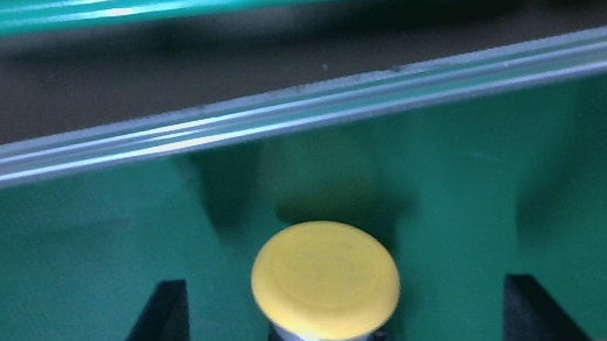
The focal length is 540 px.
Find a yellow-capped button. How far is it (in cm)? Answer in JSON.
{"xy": [325, 279], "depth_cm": 14.7}
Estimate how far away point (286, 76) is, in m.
0.213
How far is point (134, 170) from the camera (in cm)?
15.0
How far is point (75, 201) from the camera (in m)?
0.153
